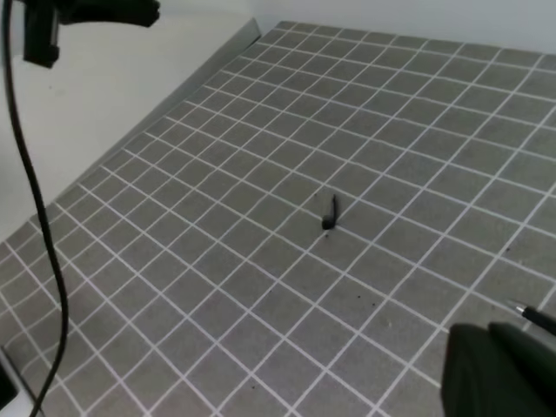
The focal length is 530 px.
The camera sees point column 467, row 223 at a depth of 0.41 m.
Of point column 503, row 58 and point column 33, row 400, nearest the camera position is point column 33, row 400.
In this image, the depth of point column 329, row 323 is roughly 0.38 m.
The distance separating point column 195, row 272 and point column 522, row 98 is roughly 0.32 m.
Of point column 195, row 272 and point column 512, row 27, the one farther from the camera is point column 512, row 27.
